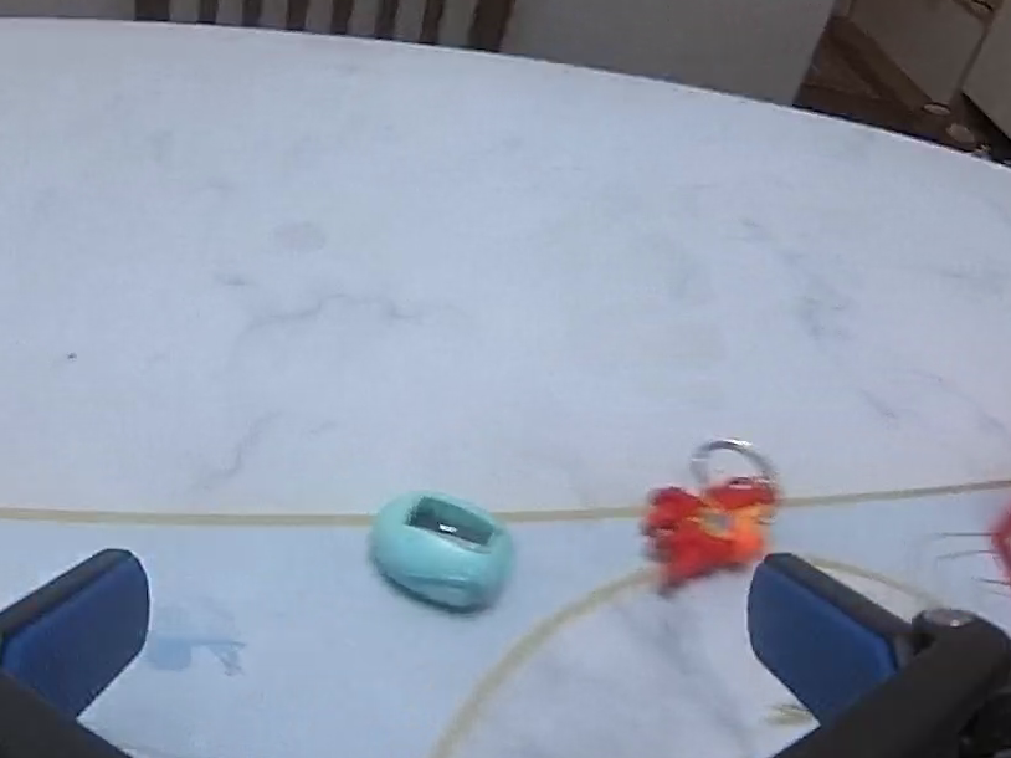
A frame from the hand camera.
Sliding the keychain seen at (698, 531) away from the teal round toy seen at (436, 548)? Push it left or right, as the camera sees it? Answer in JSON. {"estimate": "right"}
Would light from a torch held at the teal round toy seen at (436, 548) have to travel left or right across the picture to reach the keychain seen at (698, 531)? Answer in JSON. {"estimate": "right"}
